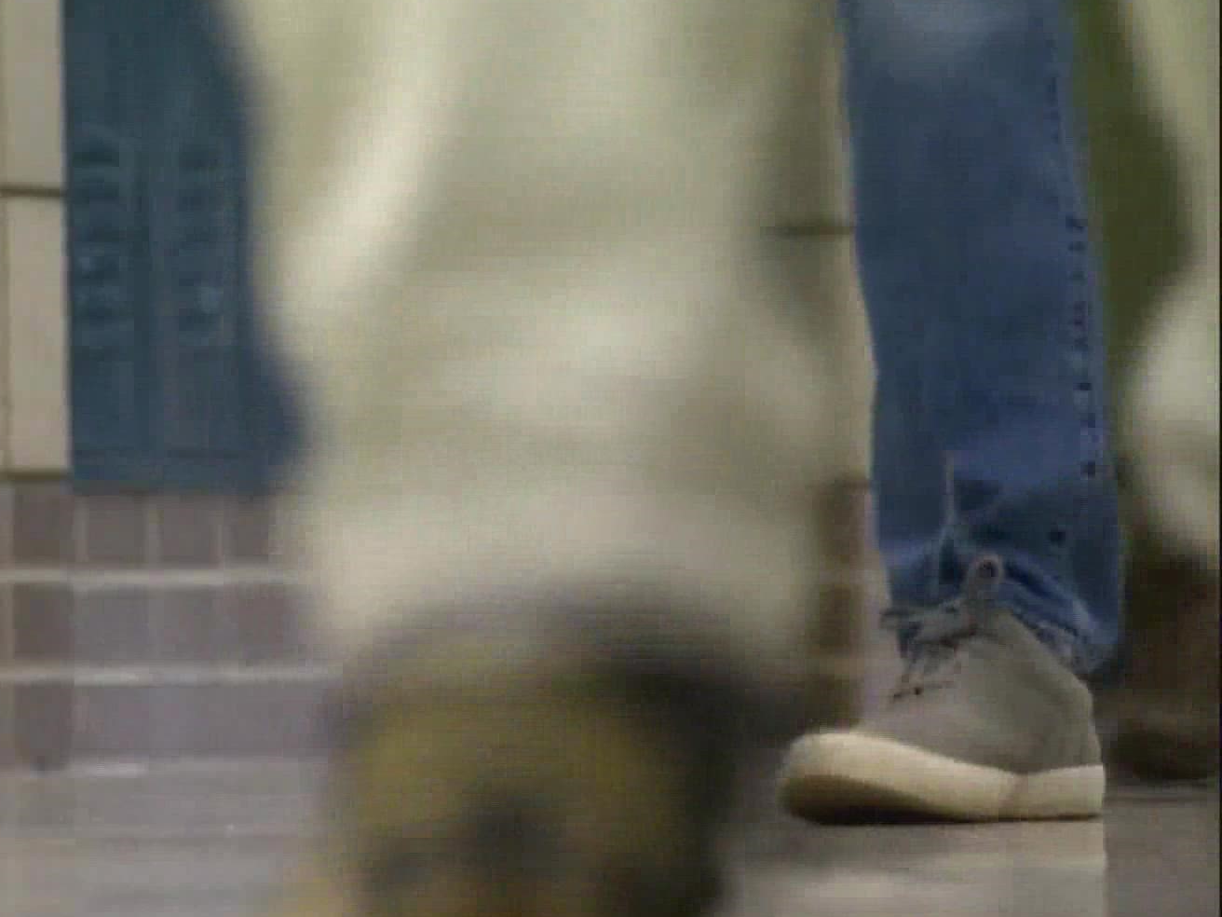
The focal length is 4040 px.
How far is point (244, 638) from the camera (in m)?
5.32
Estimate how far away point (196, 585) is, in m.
5.37
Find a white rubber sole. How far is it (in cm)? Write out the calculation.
Pixel: (924, 786)
Opposite edges: (780, 774), (1103, 800)
Span in pixels = √((1103 − 780)² + (800 − 774)²) = 324 px
Actual span ≈ 25.4 cm
Depth = focal length × actual span ÷ span in pixels = 4040 × 25.4 ÷ 324 = 316.7 cm
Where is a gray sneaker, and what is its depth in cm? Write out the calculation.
Pixel: (959, 730)
Opposite edges: (780, 790), (1085, 687)
Span in pixels = √((1085 − 780)² + (790 − 687)²) = 322 px
Actual span ≈ 25.5 cm
Depth = focal length × actual span ÷ span in pixels = 4040 × 25.5 ÷ 322 = 319.9 cm
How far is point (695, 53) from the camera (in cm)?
201.2
